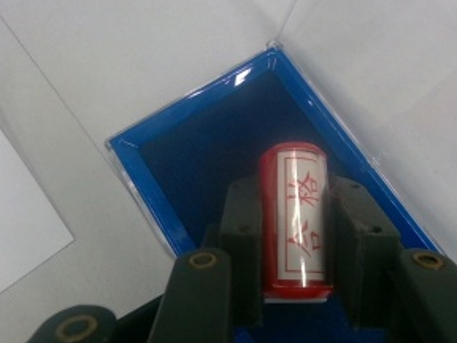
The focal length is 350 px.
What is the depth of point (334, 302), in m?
0.124
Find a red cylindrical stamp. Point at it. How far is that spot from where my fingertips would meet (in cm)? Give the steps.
Where the fingertips would meet: pixel (290, 207), depth ≈ 11.2 cm
Red cylindrical stamp: pixel (292, 164), depth ≈ 9.2 cm
Ahead = object depth - fingertip depth = 9.2 - 11.2 = -2.0 cm
Right of the fingertips ≈ -0.1 cm
Down from the fingertips ≈ -1.3 cm
Straight-line distance = √(ahead² + right² + down²) = √((-2.0)² + (-0.1)² + (-1.3)²) = 2.4 cm
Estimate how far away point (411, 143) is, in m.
0.157
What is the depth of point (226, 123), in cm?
14.2
